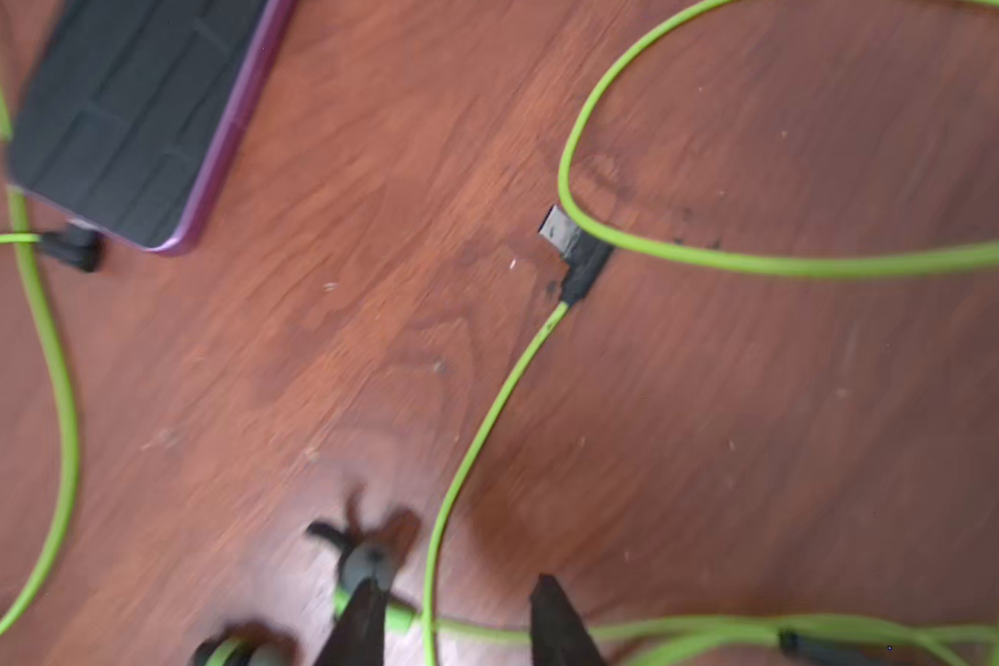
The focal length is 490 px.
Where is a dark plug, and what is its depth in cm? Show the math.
Pixel: (77, 250)
Endpoints: (43, 233), (103, 256)
Span in pixels = √((103 - 43)² + (256 - 233)²) = 64 px
Actual span ≈ 1.9 cm
Distance = focal length · actual span / span in pixels = 490 · 1.9 / 64 = 14.5 cm
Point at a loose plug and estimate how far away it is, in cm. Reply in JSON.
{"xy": [576, 255], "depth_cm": 12.3}
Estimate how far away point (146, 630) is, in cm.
13.4
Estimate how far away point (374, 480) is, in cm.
12.8
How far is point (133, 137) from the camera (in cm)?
13.9
